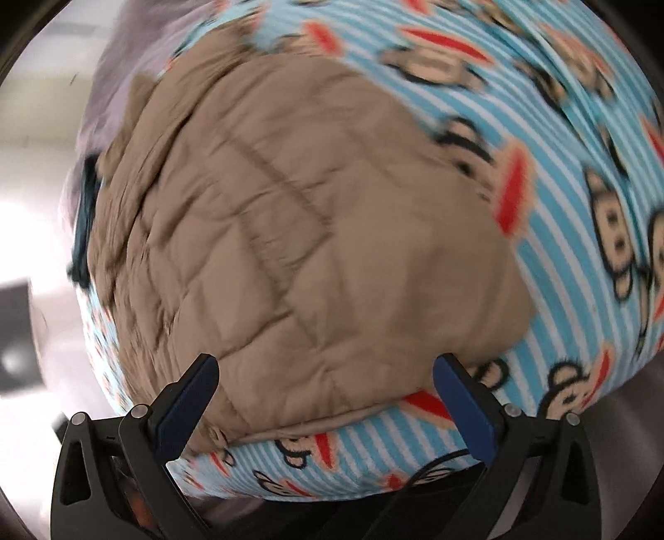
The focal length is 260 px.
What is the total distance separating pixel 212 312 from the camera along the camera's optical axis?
18.3 cm

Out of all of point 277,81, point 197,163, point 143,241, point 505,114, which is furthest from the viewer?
point 143,241

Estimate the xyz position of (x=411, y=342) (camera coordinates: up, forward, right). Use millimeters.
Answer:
(-29, 119, 42)

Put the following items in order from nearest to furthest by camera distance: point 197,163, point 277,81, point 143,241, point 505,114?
point 505,114 < point 277,81 < point 197,163 < point 143,241

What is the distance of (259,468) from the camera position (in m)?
0.21

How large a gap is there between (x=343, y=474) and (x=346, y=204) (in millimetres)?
199

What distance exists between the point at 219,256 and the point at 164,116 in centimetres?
20.9

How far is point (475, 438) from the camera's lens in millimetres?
62

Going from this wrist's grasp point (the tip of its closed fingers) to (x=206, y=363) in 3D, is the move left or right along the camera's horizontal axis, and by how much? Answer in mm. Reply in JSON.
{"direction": "left", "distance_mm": 50}

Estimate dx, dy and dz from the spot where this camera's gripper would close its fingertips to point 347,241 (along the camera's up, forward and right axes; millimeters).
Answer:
(59, 4, 10)

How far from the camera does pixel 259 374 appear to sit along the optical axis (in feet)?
0.54

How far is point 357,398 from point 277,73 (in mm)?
237

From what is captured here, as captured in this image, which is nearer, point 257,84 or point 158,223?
point 257,84

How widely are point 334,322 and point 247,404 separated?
3.99 inches

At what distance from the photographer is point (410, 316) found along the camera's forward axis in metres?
0.12

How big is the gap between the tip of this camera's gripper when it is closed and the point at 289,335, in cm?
3.4

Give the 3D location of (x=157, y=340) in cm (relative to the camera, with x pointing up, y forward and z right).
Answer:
(-6.5, 24.6, -19.4)

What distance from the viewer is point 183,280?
20.3cm

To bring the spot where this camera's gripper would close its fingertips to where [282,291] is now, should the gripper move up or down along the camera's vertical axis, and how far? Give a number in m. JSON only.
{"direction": "up", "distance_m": 0.032}

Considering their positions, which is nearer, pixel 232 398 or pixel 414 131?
pixel 414 131

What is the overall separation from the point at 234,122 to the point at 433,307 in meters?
0.20

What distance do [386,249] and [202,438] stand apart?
266mm

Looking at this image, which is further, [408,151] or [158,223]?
[158,223]

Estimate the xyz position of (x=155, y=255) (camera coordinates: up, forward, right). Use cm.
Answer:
(3.0, 22.8, -18.0)

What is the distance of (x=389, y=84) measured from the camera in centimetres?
13.4

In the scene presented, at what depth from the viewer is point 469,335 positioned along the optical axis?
0.10 metres

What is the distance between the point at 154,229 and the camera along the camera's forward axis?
230mm
